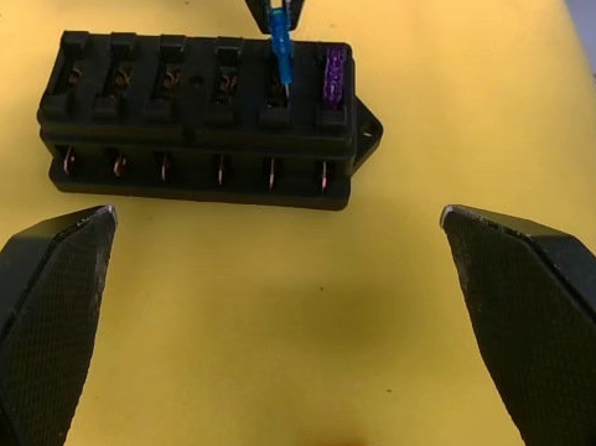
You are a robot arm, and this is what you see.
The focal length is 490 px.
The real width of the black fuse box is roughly 4.7 cm.
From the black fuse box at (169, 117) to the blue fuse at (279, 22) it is 3.9 cm.
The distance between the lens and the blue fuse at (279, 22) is 13.1 cm.
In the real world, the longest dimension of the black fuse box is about 10.3 cm.
